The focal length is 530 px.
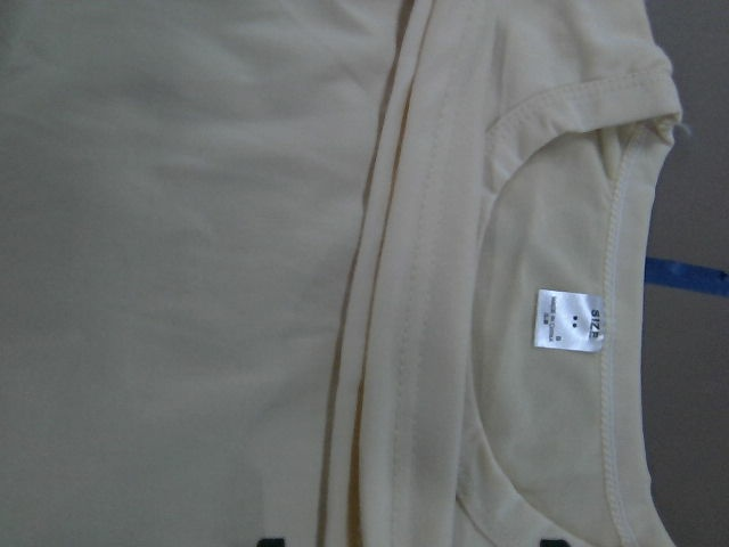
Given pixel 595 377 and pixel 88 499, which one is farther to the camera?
pixel 595 377

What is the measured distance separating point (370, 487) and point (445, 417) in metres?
0.033

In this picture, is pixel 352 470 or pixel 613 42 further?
pixel 613 42

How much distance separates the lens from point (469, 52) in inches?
7.67

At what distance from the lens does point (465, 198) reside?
0.186 m

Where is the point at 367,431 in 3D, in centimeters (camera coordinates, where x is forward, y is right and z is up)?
(17.2, 0.0, -5.2)

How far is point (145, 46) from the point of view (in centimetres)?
17.9

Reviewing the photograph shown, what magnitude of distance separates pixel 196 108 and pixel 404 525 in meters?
0.156

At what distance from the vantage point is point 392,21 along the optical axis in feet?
0.631

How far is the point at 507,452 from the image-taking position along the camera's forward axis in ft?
0.588

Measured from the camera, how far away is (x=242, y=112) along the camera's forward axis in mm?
181

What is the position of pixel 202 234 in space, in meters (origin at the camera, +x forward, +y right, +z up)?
(0.176, -0.055, 0.013)

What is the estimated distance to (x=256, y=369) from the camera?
175mm

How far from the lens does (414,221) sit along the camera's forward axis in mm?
180

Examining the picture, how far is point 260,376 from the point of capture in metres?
0.175

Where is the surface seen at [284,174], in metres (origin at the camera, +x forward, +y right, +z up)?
(0.182, -0.028, 0.033)

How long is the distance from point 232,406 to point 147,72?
0.380 feet

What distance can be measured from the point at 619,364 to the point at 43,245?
0.649ft

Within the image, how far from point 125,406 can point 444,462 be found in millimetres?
105

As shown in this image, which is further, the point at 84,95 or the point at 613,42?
the point at 613,42

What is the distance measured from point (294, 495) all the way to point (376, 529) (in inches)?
1.14
